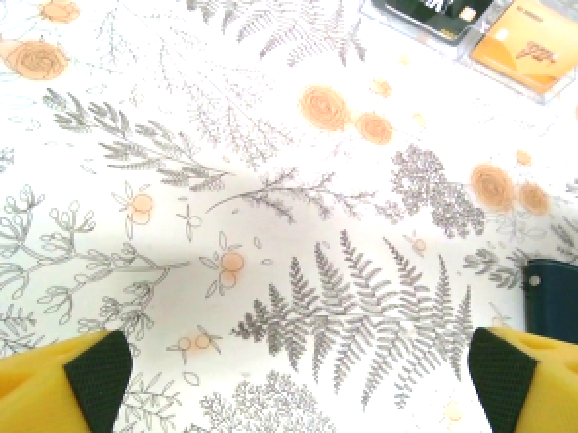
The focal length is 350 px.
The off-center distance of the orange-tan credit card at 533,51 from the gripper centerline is 0.207m right.
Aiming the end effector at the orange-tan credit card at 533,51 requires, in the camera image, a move up.
